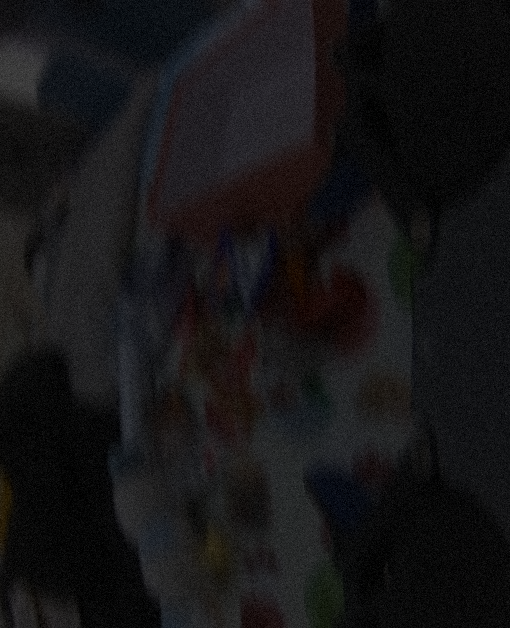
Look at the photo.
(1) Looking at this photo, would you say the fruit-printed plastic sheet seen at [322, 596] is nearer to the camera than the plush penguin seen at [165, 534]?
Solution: Yes.
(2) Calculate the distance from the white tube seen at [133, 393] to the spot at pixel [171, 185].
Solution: 14 inches.
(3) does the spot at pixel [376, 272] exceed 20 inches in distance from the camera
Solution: No.
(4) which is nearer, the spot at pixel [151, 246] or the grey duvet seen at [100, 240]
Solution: The spot at pixel [151, 246].
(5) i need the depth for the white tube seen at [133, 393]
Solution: 25 inches.
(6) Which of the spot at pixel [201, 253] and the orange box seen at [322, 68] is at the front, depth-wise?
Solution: The orange box seen at [322, 68].
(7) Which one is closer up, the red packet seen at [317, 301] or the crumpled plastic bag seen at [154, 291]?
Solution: The red packet.
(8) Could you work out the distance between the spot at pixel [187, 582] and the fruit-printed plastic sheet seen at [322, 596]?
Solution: 7 inches.
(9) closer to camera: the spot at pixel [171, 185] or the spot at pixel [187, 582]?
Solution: The spot at pixel [187, 582].
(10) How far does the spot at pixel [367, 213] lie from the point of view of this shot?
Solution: 16 inches.
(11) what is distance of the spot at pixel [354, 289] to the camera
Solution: 15 inches.
